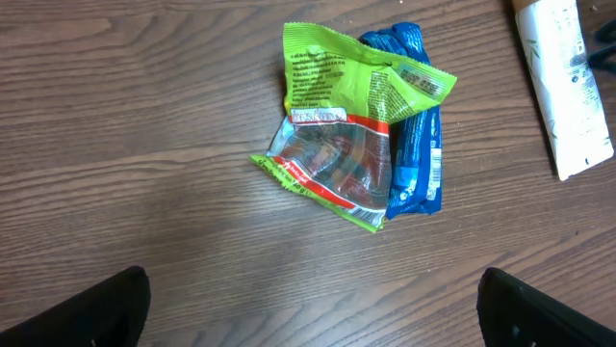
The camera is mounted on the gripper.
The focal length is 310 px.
> vertical offset, wrist-cam image, gripper line to the tube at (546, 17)
Answer in m. Roughly is fine.
0.08 up
> Sideways and up-down adjustment to point the claw at the green snack packet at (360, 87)? Answer in m. Roughly is fine.
0.04 right / 0.03 up
> Relative to the gripper, how far over to the left or right is the tube? Answer in m. Roughly is fine.
0.24 right
> Teleop check — nudging the hand 0.7 m forward, would it still be short of the tube?
no
> How far forward of the tool tip is the green snack packet, along the tool axis? Answer in m. Roughly is fine. Leave out the unit.
0.18
